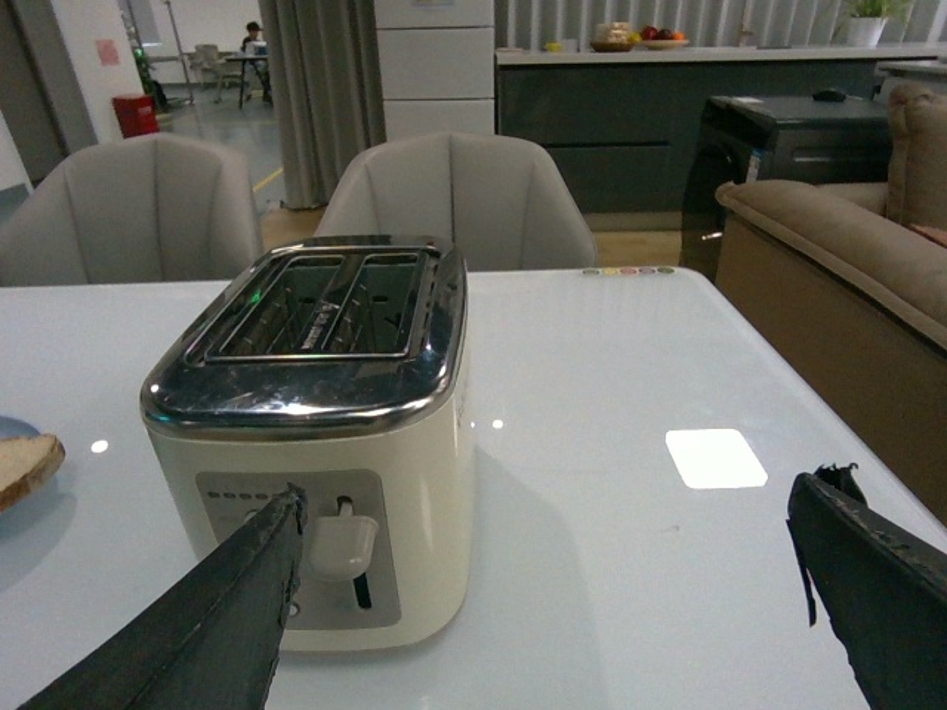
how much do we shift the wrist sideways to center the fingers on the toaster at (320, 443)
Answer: It's 7.4 centimetres to the left.
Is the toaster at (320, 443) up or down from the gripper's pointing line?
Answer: Move the gripper down.
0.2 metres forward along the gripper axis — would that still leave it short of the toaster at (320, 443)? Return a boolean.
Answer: false
